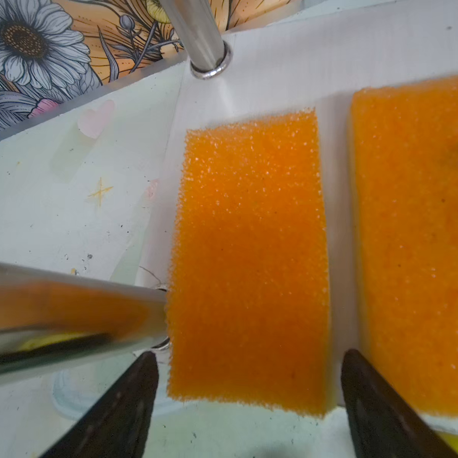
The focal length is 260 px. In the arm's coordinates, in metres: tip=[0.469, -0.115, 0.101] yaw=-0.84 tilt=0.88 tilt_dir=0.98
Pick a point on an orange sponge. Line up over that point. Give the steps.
Orange sponge: pixel (249, 288)
Where the gripper would land: (250, 368)
Gap right in the picture ≈ 0.001 m
Gap up in the picture ≈ 0.028 m
Picture right, in the arm's axes = (cos(yaw), sin(yaw)) = (cos(-0.84), sin(-0.84)) = (0.667, -0.745)
Picture up, in the arm's axes = (-sin(yaw), cos(yaw)) = (0.745, 0.667)
Move = gap right · picture right + gap up · picture up = 0.001 · (0.667, -0.745) + 0.028 · (0.745, 0.667) = (0.022, 0.018) m
Target = tip + move = (0.469, -0.115) + (0.022, 0.018) = (0.491, -0.097) m
Distance to move = √(0.022² + 0.018²) = 0.028 m
Already lined up (within 0.02 m)? 0.028 ≥ 0.02, so no
